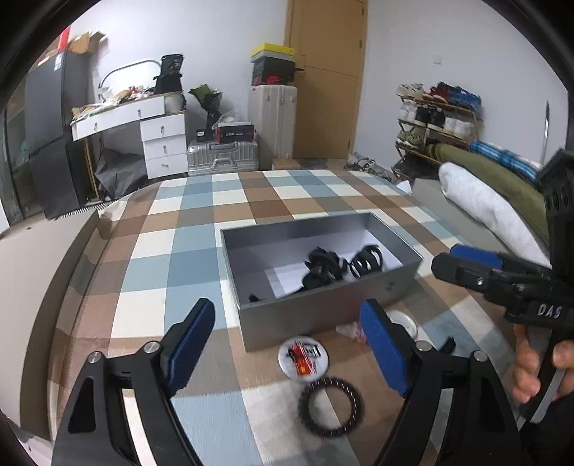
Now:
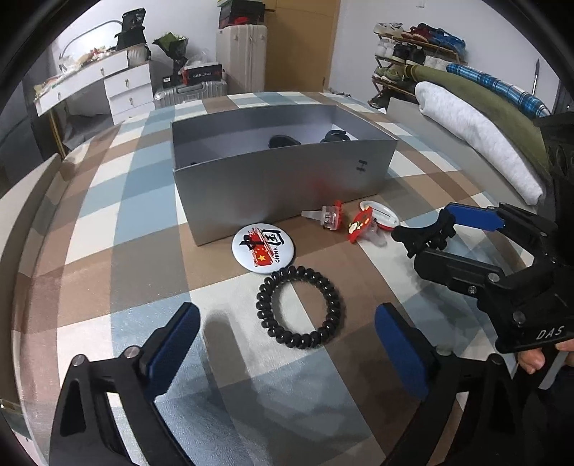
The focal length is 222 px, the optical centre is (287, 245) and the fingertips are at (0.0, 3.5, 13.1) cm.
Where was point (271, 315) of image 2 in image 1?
[308, 416]
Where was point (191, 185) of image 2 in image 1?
[250, 317]
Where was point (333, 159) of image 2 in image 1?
[367, 287]
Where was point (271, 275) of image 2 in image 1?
[310, 384]
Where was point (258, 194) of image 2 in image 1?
[303, 318]
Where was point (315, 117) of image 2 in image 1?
[351, 226]
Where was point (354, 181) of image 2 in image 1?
[382, 297]
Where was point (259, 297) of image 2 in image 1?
[300, 402]
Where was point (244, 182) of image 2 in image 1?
[293, 313]
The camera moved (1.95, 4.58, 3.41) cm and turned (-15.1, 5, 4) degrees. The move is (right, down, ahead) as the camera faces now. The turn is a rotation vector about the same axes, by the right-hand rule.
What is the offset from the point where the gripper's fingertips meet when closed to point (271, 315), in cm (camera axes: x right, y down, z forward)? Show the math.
Match in image 1: (308, 416)
Lens distortion: too large to triangulate
Estimated depth ≈ 11.8 cm
Right of the camera ≈ -0.9 cm
Down from the camera ≈ 3.9 cm
Offset = (right, down, depth) - fingertips = (-0.9, 3.9, 11.8) - (0.0, 3.5, 13.1) = (-0.9, 0.4, -1.3) cm
Would closing now pinch that exact spot? yes
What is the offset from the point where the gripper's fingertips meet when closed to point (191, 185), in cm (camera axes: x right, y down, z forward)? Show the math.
Match in image 1: (250, 317)
Lens distortion: too large to triangulate
Estimated depth ≈ 11.3 cm
Right of the camera ≈ -5.4 cm
Down from the camera ≈ -3.4 cm
Offset = (right, down, depth) - fingertips = (-5.4, -3.4, 11.3) - (0.0, 3.5, 13.1) = (-5.4, -6.9, -1.8) cm
Would closing now pinch that exact spot? no
